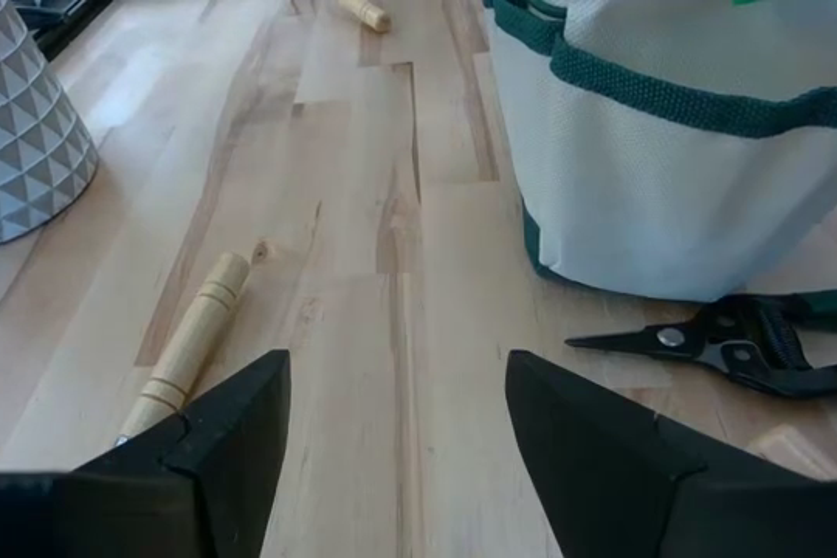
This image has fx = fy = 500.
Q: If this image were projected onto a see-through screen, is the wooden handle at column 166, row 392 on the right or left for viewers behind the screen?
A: Right
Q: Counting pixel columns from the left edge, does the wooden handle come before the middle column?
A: Yes
